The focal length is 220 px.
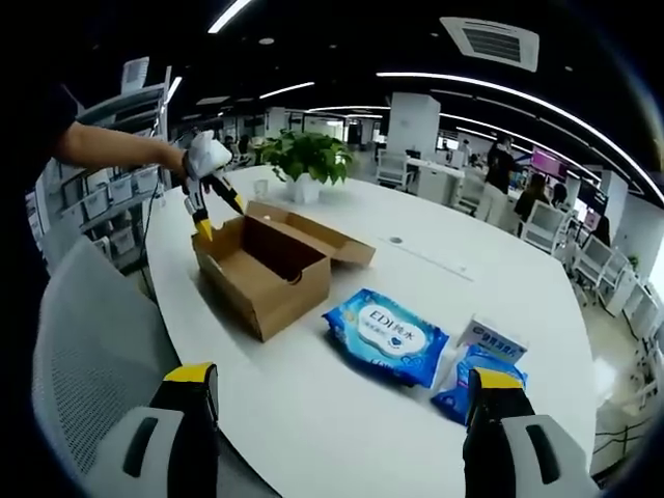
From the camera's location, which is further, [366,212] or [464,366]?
[366,212]

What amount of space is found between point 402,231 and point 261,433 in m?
0.653

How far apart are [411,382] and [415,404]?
36 millimetres

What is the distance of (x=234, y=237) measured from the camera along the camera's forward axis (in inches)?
19.67

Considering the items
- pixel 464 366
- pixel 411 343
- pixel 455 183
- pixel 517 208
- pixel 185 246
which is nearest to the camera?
pixel 464 366

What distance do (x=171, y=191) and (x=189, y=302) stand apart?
132.1 centimetres

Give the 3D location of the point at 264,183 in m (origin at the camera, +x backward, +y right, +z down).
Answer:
(-0.863, -0.337, -0.362)

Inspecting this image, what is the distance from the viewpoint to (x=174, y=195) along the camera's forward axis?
1028mm

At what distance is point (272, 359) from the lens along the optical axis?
287 mm

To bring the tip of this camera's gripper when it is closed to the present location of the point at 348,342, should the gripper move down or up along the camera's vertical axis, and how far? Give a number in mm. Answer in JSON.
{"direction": "down", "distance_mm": 49}

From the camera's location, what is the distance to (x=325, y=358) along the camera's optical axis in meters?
0.300

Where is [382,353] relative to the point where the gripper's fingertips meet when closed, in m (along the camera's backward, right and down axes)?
(-0.147, 0.043, 0.061)

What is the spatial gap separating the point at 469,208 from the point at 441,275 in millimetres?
2858

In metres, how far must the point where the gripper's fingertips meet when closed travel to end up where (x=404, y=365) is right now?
0.165

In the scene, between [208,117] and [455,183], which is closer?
[455,183]

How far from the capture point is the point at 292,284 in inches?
12.20

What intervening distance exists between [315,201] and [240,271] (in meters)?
0.525

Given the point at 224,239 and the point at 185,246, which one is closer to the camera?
the point at 224,239

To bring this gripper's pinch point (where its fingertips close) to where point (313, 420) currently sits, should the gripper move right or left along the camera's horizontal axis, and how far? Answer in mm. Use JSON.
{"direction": "left", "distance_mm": 45}

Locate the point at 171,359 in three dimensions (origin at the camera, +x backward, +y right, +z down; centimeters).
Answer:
(-26.1, -28.4, 15.5)

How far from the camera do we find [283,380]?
263 mm

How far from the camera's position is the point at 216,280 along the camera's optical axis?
353 mm

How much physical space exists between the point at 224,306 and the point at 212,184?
24.5 centimetres

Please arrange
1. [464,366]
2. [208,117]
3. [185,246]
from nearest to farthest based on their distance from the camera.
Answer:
[464,366] → [185,246] → [208,117]

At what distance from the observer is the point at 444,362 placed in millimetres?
295

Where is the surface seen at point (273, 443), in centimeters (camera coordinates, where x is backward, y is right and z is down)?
(-18.5, -7.9, 20.6)

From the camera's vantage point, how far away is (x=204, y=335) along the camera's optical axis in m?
0.302
